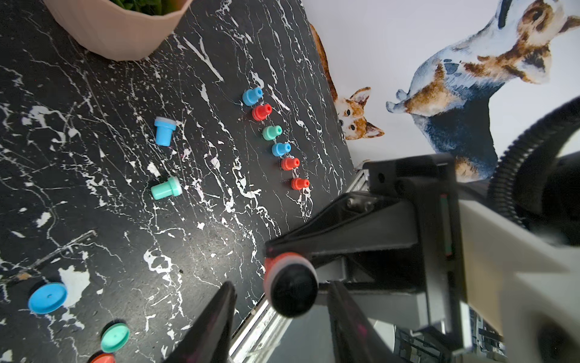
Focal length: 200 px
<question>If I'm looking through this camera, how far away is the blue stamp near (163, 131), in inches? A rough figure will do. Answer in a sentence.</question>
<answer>Along the camera's viewing axis, the blue stamp near (163, 131) is 11 inches out.</answer>
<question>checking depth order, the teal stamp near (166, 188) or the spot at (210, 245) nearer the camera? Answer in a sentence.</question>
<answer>Out of the teal stamp near (166, 188) and the spot at (210, 245), closest to the camera is the teal stamp near (166, 188).</answer>
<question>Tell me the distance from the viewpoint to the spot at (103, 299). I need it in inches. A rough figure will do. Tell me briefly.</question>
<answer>The depth of the spot at (103, 299) is 9 inches.</answer>
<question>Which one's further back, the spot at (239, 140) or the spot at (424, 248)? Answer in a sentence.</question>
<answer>Between the spot at (424, 248) and the spot at (239, 140), the one that lies farther from the camera is the spot at (239, 140).</answer>
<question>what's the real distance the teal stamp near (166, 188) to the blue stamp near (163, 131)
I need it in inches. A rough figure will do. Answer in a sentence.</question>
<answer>Measured point to point, the teal stamp near (166, 188) and the blue stamp near (163, 131) are 3 inches apart.</answer>
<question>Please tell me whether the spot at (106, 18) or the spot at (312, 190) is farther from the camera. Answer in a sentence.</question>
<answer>Seen from the camera, of the spot at (106, 18) and the spot at (312, 190) the further one is the spot at (312, 190).</answer>
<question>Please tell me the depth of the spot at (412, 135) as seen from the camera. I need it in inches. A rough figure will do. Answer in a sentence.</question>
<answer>Relative to the camera, the spot at (412, 135) sits at a depth of 22 inches.</answer>
